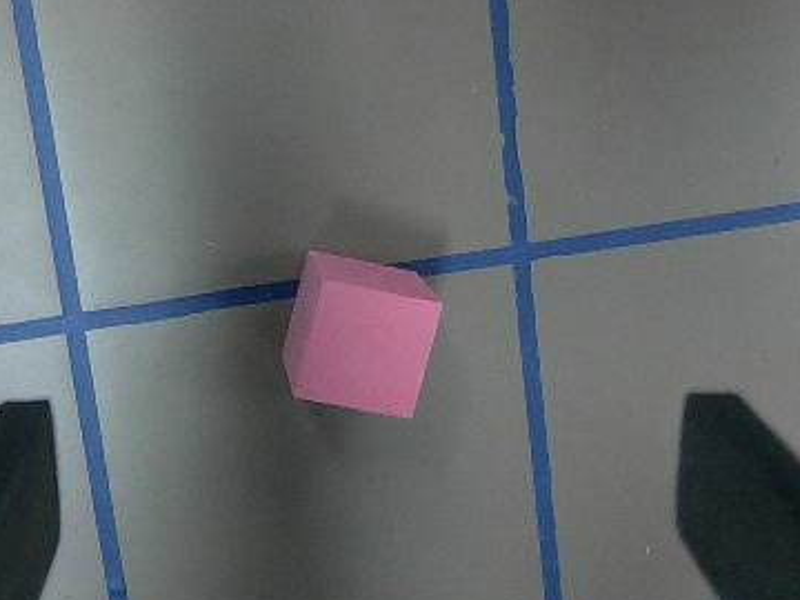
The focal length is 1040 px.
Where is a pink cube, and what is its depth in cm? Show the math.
Position in the image: (363, 336)
Opposite edges: (343, 408), (379, 263)
Span in the image = sqrt((379 - 343)^2 + (408 - 263)^2) = 149 px
Physical span ≈ 7.4 cm
Depth = focal length * physical span / span in the image = 1040 * 7.4 / 149 = 51.7 cm
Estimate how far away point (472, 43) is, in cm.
53.2
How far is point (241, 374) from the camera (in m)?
0.545
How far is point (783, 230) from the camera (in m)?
0.565
